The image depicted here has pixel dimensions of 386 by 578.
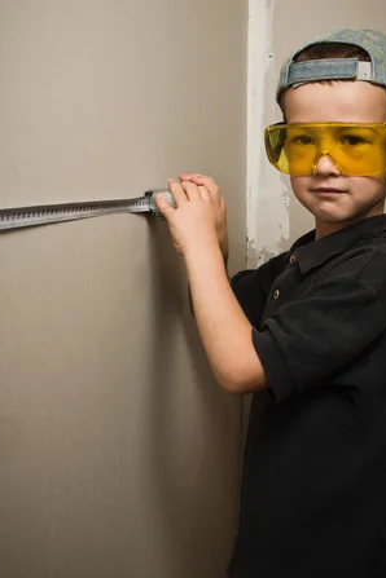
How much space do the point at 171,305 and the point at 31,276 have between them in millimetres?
426

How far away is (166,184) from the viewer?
96 cm

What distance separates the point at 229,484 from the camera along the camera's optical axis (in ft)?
4.96

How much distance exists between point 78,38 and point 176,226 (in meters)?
0.29

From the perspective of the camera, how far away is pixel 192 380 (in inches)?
46.3

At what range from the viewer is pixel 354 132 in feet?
2.70

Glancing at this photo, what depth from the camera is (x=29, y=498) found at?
0.67 metres

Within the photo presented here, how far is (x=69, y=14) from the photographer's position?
2.17 feet

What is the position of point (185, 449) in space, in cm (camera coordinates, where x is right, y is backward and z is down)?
(-1, -115, 29)

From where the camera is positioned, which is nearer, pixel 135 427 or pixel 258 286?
pixel 135 427

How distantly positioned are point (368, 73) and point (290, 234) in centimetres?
68

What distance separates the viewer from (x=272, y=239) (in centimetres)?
149

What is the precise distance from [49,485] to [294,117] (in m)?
0.57

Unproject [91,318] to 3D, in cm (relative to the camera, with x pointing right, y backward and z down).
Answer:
(-12, -76, 4)

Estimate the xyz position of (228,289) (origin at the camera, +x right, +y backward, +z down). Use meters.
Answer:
(0.05, -0.84, 0.00)

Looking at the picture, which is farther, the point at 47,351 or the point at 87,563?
the point at 87,563

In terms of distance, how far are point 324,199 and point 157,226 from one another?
0.26m

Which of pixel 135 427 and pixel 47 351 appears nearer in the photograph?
pixel 47 351

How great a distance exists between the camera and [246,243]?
150 cm

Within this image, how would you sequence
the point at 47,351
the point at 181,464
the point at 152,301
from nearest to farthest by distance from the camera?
the point at 47,351 → the point at 152,301 → the point at 181,464

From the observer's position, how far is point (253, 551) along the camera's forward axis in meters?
0.91

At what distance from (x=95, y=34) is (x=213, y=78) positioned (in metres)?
0.48

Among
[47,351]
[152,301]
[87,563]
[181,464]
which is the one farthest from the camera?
[181,464]
